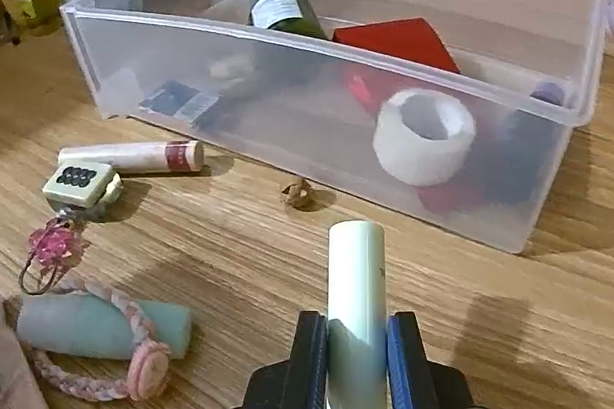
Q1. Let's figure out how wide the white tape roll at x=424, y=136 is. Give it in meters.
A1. 0.035

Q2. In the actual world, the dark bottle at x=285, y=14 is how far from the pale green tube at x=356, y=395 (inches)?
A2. 8.1

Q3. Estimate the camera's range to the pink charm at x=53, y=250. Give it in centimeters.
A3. 19.2

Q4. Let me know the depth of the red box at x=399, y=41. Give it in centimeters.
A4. 25.8

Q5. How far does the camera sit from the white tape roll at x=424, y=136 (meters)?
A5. 0.167

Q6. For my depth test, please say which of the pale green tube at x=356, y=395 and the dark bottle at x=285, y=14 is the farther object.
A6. dark bottle

